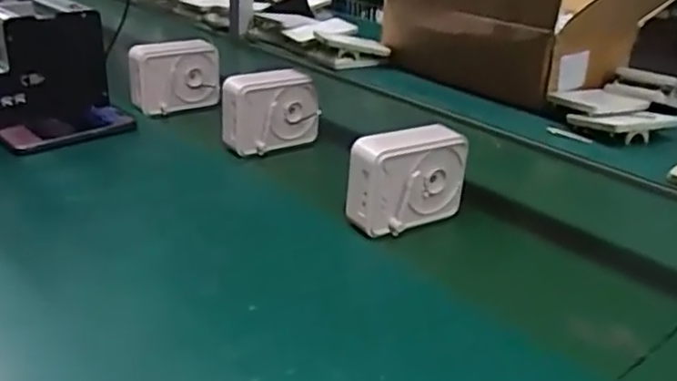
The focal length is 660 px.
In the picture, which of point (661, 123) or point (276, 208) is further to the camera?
point (661, 123)

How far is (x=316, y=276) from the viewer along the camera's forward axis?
623 mm

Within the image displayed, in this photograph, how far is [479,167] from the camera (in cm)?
100.8

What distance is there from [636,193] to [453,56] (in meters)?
0.433

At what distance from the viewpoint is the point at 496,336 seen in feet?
1.721

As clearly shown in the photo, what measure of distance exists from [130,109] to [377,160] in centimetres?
45.6

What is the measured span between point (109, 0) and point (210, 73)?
102.3cm

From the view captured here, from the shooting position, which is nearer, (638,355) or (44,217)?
(638,355)

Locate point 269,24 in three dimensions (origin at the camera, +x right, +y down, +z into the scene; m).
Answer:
(-0.153, -0.369, 1.474)

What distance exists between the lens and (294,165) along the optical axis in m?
0.875

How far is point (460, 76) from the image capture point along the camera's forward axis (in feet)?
3.835

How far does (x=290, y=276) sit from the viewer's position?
2.043 feet

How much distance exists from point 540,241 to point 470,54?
1.748 ft

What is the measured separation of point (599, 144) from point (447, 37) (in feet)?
1.141

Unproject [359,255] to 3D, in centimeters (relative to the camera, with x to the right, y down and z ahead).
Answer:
(2.1, 6.4, 65.2)

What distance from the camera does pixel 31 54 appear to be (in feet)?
2.784

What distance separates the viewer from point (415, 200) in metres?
0.683

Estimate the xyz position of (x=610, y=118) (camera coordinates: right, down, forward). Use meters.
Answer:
(0.401, -0.105, 0.979)

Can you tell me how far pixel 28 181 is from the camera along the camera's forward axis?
774 mm

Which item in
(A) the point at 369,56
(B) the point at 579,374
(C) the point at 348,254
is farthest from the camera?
(A) the point at 369,56

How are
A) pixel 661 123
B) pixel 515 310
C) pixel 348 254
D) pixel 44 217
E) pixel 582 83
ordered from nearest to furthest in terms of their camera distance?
1. pixel 515 310
2. pixel 348 254
3. pixel 44 217
4. pixel 661 123
5. pixel 582 83

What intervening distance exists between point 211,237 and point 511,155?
0.491 m

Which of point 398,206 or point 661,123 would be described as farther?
point 661,123
